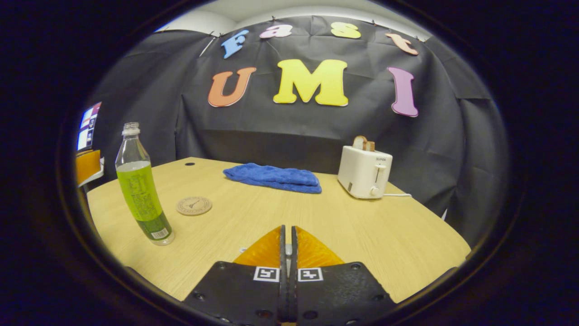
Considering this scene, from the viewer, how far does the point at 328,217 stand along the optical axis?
0.32 metres

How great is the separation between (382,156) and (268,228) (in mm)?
386

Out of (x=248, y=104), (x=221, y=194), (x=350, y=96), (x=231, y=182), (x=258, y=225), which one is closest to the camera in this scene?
(x=258, y=225)

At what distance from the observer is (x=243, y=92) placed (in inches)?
26.47

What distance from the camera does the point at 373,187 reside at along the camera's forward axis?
1.311ft

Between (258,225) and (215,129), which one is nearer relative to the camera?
(258,225)

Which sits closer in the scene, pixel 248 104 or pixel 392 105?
pixel 392 105

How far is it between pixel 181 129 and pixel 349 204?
1.13 m

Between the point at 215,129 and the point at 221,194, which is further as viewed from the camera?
the point at 215,129

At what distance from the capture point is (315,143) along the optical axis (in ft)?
2.14

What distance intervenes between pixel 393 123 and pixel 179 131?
1314 mm

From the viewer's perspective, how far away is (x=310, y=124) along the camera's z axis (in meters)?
0.64

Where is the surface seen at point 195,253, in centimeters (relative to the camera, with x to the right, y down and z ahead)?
(-15.0, 15.3, 14.5)

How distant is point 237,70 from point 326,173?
0.89m

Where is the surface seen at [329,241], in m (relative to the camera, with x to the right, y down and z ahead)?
(0.070, 0.156, 0.228)

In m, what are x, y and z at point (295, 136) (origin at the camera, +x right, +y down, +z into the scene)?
(0.017, -0.160, 0.664)

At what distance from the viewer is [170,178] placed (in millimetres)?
416

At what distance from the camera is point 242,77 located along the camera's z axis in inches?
25.88

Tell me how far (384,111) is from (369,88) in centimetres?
14.2

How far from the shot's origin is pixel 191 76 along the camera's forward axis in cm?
68.1

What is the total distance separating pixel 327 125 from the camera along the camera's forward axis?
620mm

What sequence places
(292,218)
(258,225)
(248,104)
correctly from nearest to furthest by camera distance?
(258,225) → (292,218) → (248,104)

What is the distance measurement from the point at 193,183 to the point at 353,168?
1.812 feet
